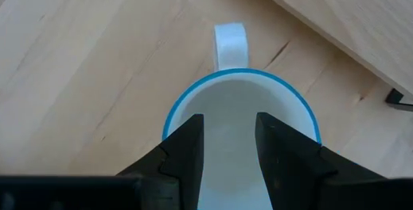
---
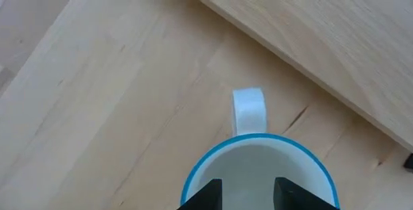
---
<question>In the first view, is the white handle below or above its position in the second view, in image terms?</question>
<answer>above</answer>
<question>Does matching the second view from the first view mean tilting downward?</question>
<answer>no</answer>
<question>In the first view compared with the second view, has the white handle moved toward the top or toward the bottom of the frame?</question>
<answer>toward the top</answer>
